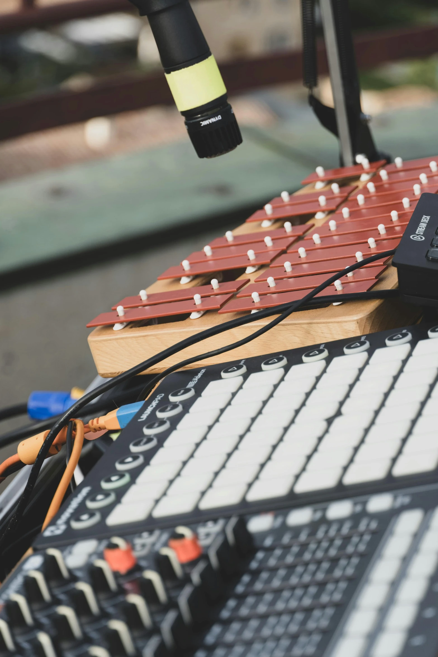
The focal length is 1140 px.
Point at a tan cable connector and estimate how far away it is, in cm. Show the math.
Location: (36, 444)
Endpoints: (18, 455), (66, 435)
Apparent size = √((66 − 18)² + (455 − 435)²) = 52 px
Physical size ≈ 3.1 cm
Distance from the camera = focal length × physical size ÷ apparent size = 1140 × 3.1 ÷ 52 = 68.0 cm
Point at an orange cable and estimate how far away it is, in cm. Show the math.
Location: (66, 475)
Endpoints: (42, 530), (82, 422)
Apparent size = √((82 − 42)² + (530 − 422)²) = 115 px
Physical size ≈ 6.3 cm
Distance from the camera = focal length × physical size ÷ apparent size = 1140 × 6.3 ÷ 115 = 62.5 cm
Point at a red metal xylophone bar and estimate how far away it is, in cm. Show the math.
Location: (289, 297)
Endpoints: (218, 311), (375, 282)
Apparent size = √((375 − 218)² + (311 − 282)²) = 160 px
Physical size ≈ 10.1 cm
Distance from the camera = focal length × physical size ÷ apparent size = 1140 × 10.1 ÷ 160 = 72.0 cm
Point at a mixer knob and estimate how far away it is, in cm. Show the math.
Location: (223, 556)
Endpoints: (217, 536), (230, 577)
Apparent size = √((230 − 217)² + (577 − 536)²) = 43 px
Physical size ≈ 1.9 cm
Distance from the camera = focal length × physical size ÷ apparent size = 1140 × 1.9 ÷ 43 = 50.4 cm
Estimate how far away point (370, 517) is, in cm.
50.3
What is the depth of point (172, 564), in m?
0.501
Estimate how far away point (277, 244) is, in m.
0.822
